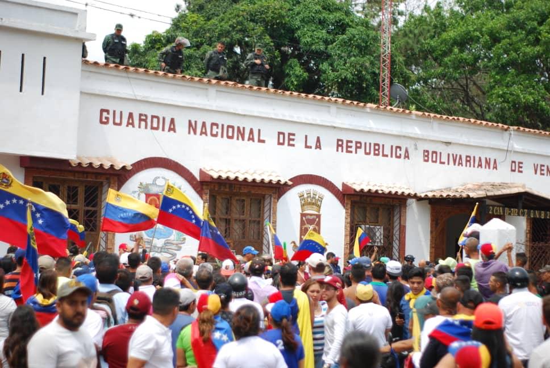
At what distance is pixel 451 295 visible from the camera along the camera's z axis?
641 cm

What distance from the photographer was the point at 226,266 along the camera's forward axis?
1038cm

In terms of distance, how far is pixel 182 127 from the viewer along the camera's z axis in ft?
56.8

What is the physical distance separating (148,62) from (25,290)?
24373 millimetres

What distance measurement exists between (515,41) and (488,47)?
116cm

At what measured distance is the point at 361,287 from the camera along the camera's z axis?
7.86 m

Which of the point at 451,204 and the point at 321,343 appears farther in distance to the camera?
the point at 451,204

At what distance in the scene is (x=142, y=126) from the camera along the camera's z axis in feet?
55.1

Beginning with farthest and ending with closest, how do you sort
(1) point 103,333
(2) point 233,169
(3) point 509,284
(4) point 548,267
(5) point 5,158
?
(2) point 233,169 → (5) point 5,158 → (4) point 548,267 → (3) point 509,284 → (1) point 103,333

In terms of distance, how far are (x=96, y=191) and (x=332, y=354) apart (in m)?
10.0

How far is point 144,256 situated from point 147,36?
20.7 meters

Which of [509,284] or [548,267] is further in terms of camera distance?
[548,267]

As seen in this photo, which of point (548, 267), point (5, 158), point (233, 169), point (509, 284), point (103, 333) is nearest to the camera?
point (103, 333)

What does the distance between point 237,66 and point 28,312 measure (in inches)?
1031

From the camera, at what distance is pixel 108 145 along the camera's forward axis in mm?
16359

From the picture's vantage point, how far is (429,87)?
3431cm

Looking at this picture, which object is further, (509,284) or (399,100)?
(399,100)

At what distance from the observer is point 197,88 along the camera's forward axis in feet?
57.6

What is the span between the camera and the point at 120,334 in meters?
6.13

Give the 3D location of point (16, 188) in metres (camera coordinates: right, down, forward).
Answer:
(-3.28, 0.06, 9.91)

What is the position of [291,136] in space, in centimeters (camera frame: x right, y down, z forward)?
(40, -114, 1883)

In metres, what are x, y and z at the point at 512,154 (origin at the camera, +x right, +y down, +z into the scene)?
(6.87, -0.86, 22.62)

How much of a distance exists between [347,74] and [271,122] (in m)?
11.6
